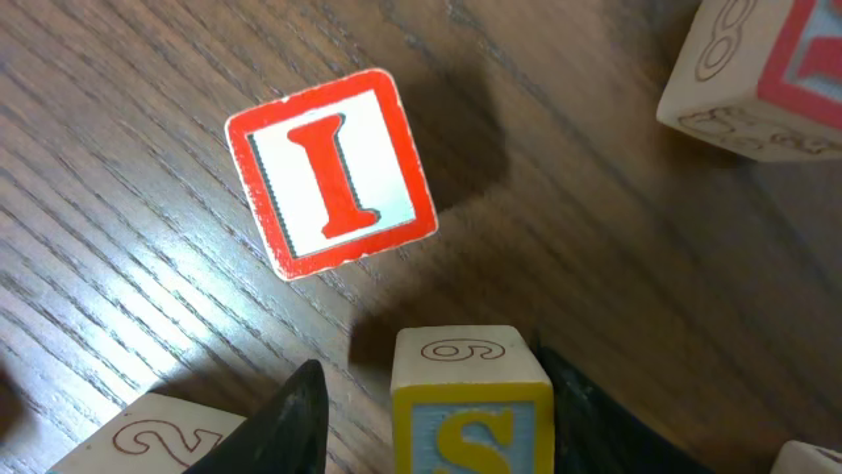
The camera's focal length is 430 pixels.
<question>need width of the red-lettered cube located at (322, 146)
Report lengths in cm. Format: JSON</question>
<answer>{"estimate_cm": 3}</answer>
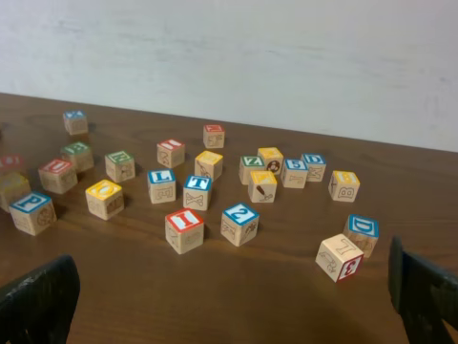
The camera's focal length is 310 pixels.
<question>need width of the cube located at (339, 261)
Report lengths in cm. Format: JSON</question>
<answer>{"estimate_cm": 5}</answer>
